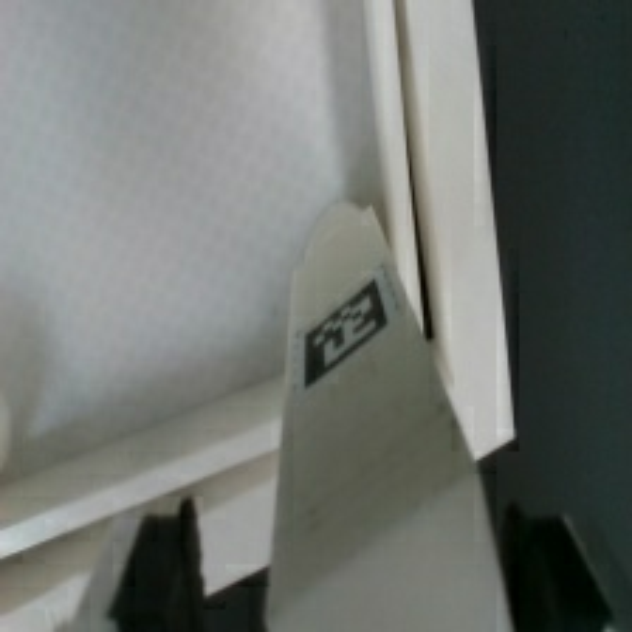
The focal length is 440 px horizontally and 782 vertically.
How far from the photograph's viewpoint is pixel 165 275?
17.6cm

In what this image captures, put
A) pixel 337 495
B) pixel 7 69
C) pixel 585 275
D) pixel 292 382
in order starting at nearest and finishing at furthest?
pixel 337 495
pixel 292 382
pixel 7 69
pixel 585 275

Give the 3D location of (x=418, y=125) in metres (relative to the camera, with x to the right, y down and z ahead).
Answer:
(0.032, -0.034, 0.143)

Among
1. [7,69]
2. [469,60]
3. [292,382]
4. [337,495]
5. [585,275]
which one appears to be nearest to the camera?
[337,495]

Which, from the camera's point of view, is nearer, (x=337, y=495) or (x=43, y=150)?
(x=337, y=495)

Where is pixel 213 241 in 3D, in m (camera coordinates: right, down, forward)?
(-0.042, -0.015, 0.174)

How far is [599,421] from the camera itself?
19.4 cm

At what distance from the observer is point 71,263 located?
0.569 ft

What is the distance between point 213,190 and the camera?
17.1cm

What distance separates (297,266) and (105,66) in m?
0.081

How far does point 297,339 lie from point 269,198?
6.7 cm

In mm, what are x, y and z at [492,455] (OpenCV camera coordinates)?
(75, 36, 195)

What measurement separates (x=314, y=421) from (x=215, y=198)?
0.341 ft

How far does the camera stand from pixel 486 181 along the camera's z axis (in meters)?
0.145

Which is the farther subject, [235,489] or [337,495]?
[235,489]

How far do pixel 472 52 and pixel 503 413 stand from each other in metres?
0.072

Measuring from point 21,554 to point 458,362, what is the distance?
174mm

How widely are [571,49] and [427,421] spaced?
5.69 inches

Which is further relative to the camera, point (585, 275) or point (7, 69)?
point (585, 275)

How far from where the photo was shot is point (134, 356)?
180 millimetres

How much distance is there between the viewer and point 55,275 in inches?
6.85

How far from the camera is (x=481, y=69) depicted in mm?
167

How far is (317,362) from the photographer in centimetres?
9.8
